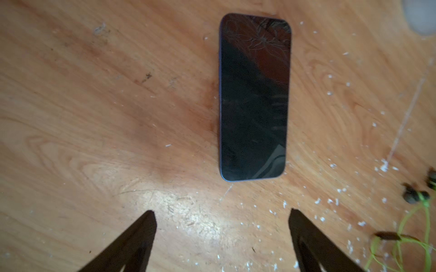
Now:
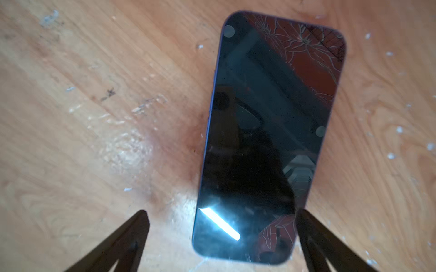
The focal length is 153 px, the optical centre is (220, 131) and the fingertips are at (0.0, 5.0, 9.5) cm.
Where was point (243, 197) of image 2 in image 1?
[249, 133]
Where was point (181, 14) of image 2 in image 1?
[190, 18]
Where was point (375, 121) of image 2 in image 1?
[316, 72]
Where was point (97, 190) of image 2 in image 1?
[145, 150]
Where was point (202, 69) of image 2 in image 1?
[209, 53]
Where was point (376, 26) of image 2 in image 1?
[305, 17]
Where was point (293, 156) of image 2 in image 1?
[274, 99]
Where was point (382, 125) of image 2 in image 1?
[320, 75]
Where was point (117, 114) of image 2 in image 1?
[154, 91]
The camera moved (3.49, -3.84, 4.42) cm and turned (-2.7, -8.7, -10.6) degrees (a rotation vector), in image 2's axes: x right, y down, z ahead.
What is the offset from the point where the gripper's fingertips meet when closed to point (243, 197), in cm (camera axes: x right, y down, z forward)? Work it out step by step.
In image 1: (249, 133)
Lens distortion: small
Without the rotation = (249, 133) rotated by (2.7, 8.7, 10.6) degrees = (274, 133)
Disparity in y = 133 - 197 = -64 px
Pixels from centre = 133 - 131 = 2 px
Depth = (focal length * move down - pixels from centre * move ahead) / disparity = (153 * (-3.84) - 2 * 4.42) / (-64) = (-587.52 - 8.84) / (-64) = -596.36 / (-64) = 9.3 cm
Right of the camera ~ 1.4 cm
Down from the camera ~ 3.8 cm
From the fingertips = (right, down, depth) - fingertips = (1.4, 3.8, 9.3) - (0.0, 5.0, 9.5) = (1.4, -1.2, -0.2) cm
Between the fingers? maybe
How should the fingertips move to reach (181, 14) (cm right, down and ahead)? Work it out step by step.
In image 1: (190, 18)
Lens distortion: small
Without the rotation = (190, 18) rotated by (2.7, 8.7, 10.6) degrees = (235, 6)
Disparity in x = 235 - 181 = 54 px
Pixels from centre = 235 - 220 = 15 px
Depth = (focal length * move right - pixels from centre * move ahead) / disparity = (153 * 3.49 - 15 * 4.42) / 54 = (533.97 - 66.3) / 54 = 467.67 / 54 = 8.7 cm
Right of the camera ~ -2.2 cm
Down from the camera ~ -6.3 cm
From the fingertips = (right, down, depth) - fingertips = (-2.2, -6.3, 8.7) - (0.0, 5.0, 9.5) = (-2.2, -11.3, -0.8) cm
Between the fingers? no
